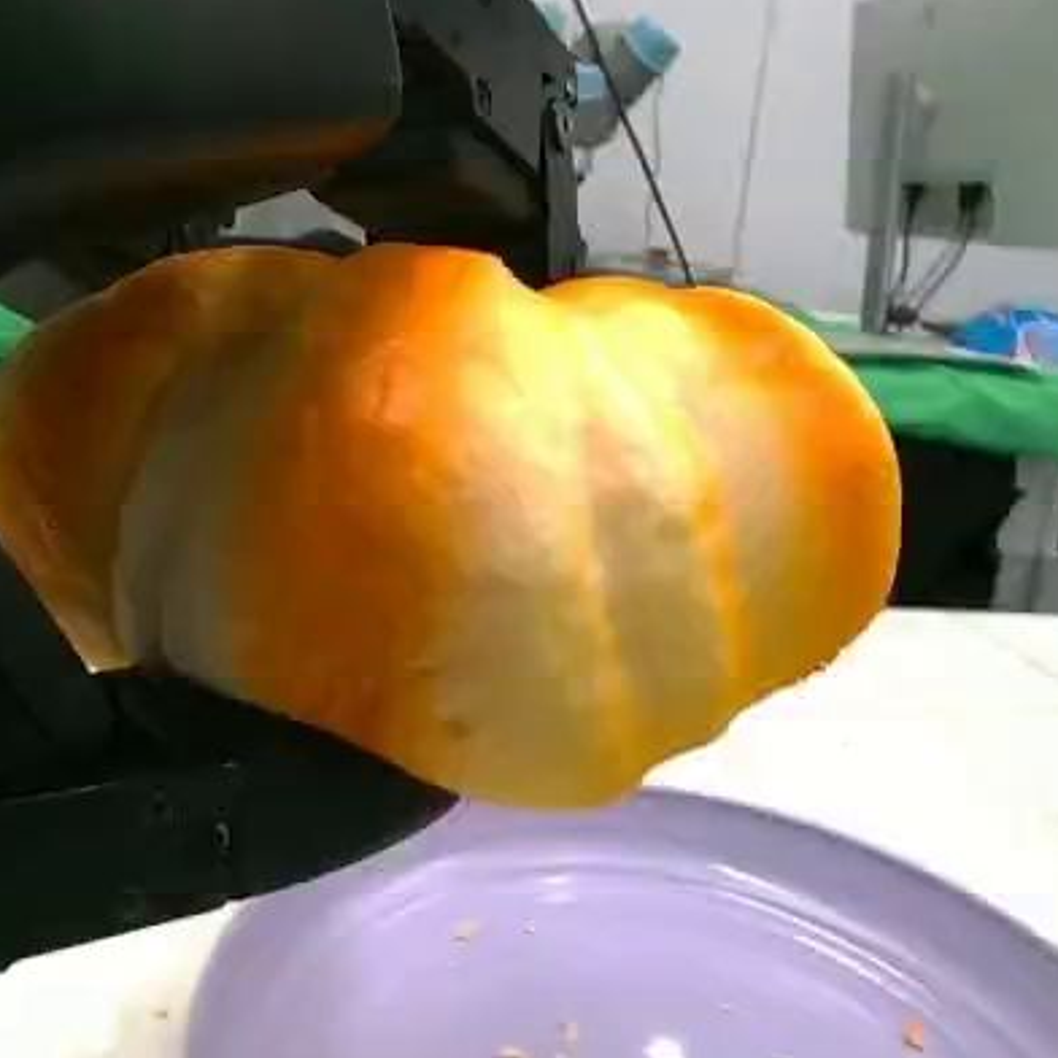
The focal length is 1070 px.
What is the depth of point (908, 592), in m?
0.87
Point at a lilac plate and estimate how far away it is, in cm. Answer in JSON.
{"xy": [665, 929], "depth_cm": 27.4}
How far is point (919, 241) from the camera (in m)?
1.46
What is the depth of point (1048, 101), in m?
1.20
